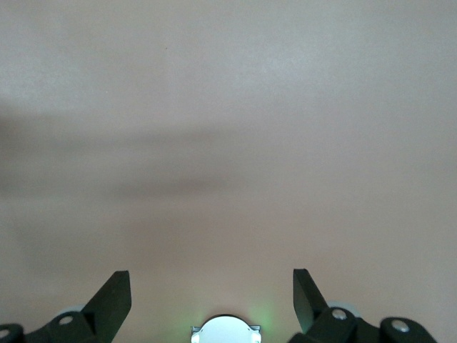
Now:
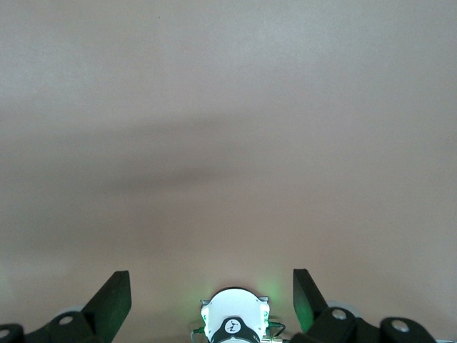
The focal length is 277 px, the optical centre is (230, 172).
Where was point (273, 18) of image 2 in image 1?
[276, 55]
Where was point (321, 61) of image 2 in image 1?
[320, 96]
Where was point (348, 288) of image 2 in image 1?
hidden
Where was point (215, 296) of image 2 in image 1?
[206, 323]
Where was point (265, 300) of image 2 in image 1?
[257, 329]
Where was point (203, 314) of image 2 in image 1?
[193, 341]
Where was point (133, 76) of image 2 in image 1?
[137, 101]
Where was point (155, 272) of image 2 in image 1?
[146, 296]
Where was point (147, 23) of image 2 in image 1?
[154, 53]
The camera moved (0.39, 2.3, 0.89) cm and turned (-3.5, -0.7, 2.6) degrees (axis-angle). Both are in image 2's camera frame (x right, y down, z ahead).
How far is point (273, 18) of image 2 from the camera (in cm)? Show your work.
In image 1: (276, 55)
Lens distortion: small
Without the rotation = (276, 55) rotated by (3.5, 0.7, -2.6) degrees = (275, 32)
Disparity in y = 32 - 18 = 14 px
Pixels from centre = 32 - 172 = -140 px
Depth = (focal length × move down - pixels from centre × move ahead) / disparity = (277 × 2.3 - (-140) × 0.89) / 14 = (637.1 - (-124.6)) / 14 = 761.7 / 14 = 54.4 cm
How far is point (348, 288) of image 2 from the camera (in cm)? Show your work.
In image 1: hidden, so can't triangulate
Estimated depth ≈ 75.4 cm
